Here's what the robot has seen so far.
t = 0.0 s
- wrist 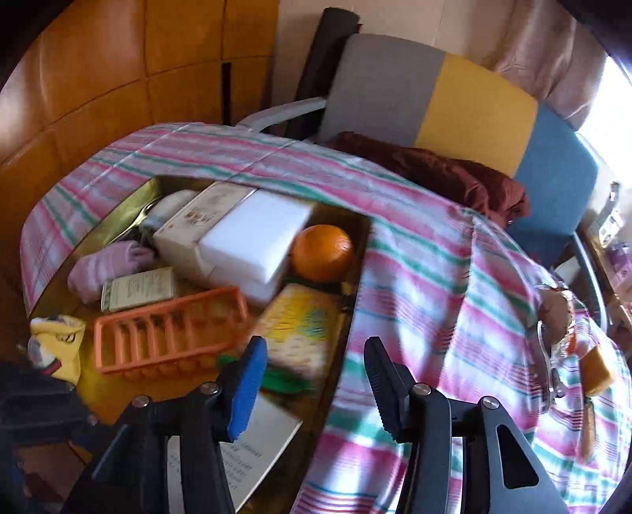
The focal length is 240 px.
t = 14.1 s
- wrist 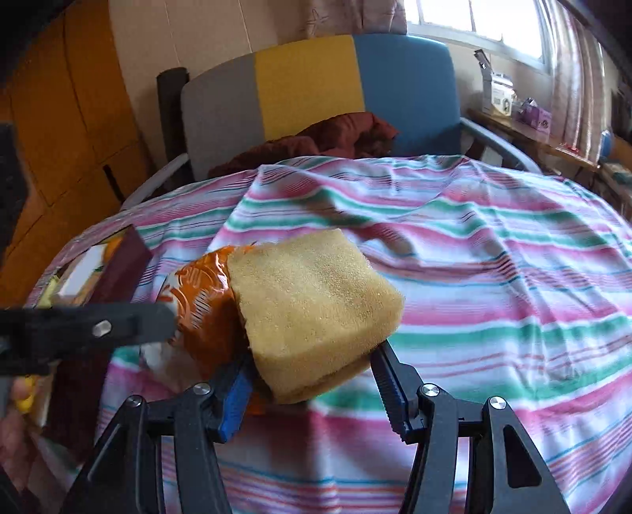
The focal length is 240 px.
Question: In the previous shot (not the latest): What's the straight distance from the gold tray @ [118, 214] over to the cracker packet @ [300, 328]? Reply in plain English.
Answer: The 3D distance between the gold tray @ [118, 214] and the cracker packet @ [300, 328] comes to 0.238 m.

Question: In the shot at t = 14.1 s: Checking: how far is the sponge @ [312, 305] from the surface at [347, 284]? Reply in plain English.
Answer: A straight line from the sponge @ [312, 305] to the surface at [347, 284] would be 0.019 m long.

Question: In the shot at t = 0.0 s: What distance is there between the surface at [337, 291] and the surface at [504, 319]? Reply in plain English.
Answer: The actual distance between the surface at [337, 291] and the surface at [504, 319] is close to 0.211 m.

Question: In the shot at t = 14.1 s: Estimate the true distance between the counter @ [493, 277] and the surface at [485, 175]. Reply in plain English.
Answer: The distance from the counter @ [493, 277] to the surface at [485, 175] is 0.186 m.

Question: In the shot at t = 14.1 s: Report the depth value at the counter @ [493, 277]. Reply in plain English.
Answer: The counter @ [493, 277] has a depth from the camera of 0.166 m.

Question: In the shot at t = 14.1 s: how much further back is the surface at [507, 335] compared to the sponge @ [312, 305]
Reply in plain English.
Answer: How much farther the surface at [507, 335] is than the sponge @ [312, 305] from the camera: 0.032 m.

